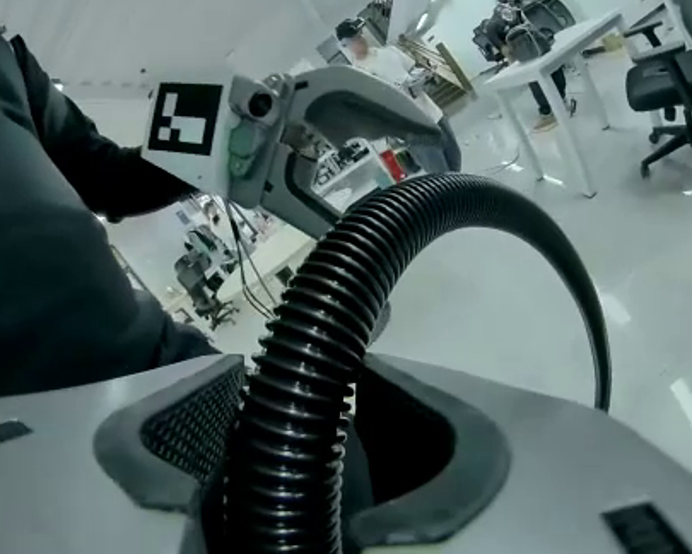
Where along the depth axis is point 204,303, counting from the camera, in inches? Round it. 134 inches
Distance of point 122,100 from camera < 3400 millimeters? Yes
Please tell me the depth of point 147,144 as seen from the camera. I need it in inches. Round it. 5 inches
